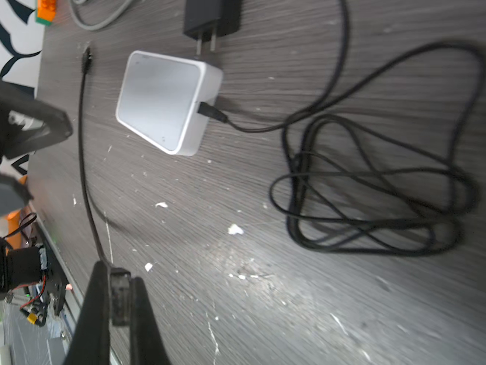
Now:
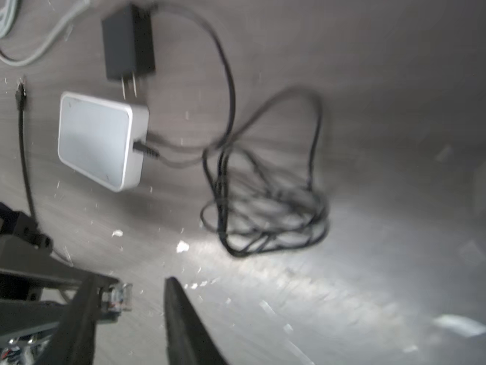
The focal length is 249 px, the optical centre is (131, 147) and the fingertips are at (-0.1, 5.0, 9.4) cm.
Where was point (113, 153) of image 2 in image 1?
[174, 114]
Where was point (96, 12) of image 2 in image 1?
out of view
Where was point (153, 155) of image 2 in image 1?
[220, 120]
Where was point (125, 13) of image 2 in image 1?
out of view
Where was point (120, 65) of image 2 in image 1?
[201, 17]
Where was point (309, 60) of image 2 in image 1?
[473, 7]
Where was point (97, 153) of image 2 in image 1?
[156, 114]
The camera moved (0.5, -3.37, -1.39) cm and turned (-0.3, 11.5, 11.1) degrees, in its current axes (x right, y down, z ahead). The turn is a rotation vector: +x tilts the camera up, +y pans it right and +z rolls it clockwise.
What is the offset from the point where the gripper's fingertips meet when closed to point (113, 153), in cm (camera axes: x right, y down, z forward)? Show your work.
Match in image 1: (174, 114)
Lens distortion: small
With the camera's turn undone = (174, 114) rotated by (0.3, -11.5, -11.1) degrees = (117, 110)
Shift in y = 110 - 153 = -43 px
Pixels from centre = 110 - 147 = -37 px
Depth = (focal length · move down - pixels from centre · move ahead) / shift = (249 · (-3.37) - (-37) · (-1.39)) / (-43) = (-839.13 - 51.43) / (-43) = -890.56 / (-43) = 20.7 cm
Right of the camera = (x - centre x) · depth / focal length = (113 - 131) · 20.7 / 249 = -1.5 cm
Down from the camera = (y - centre y) · depth / focal length = (153 - 147) · 20.7 / 249 = 0.5 cm
From the fingertips = (right, down, depth) - fingertips = (-1.5, 0.5, 20.7) - (-0.1, 5.0, 9.4) = (-1.4, -4.5, 11.3) cm
Would the fingertips close on that exact spot? no
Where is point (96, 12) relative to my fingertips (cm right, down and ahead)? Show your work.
Match in image 1: out of view, so can't triangulate
Depth by eye ≈ 24.9 cm
Right of the camera ≈ -3.5 cm
Down from the camera ≈ -12.6 cm
From the fingertips = (right, down, depth) - fingertips = (-3.5, -12.6, 24.9) - (-0.1, 5.0, 9.4) = (-3.4, -17.6, 15.5) cm
Would the fingertips close on that exact spot? no
